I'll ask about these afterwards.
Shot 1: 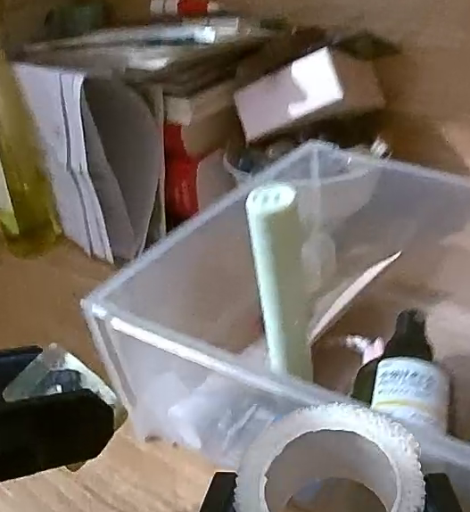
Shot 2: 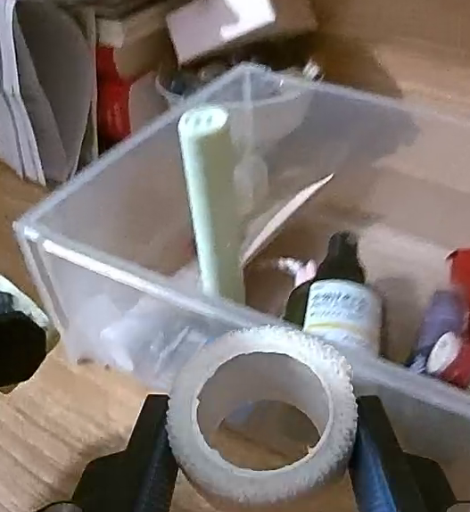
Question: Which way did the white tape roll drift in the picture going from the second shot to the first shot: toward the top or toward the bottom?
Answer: toward the bottom

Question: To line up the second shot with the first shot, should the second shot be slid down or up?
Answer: down

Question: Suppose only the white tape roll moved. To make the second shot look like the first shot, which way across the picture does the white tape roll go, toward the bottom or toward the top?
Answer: toward the bottom

